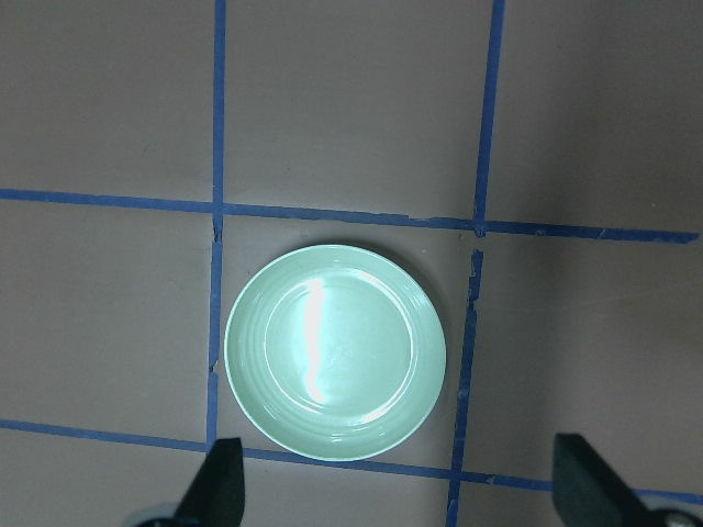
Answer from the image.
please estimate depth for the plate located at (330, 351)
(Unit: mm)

Around 482 millimeters.

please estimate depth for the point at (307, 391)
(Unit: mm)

Around 489 millimeters.

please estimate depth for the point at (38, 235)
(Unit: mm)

Around 498 millimeters.

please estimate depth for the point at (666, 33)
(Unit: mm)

Around 421 millimeters.

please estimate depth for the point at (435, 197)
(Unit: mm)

Around 457 millimeters.

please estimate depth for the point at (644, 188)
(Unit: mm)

Around 440 millimeters.

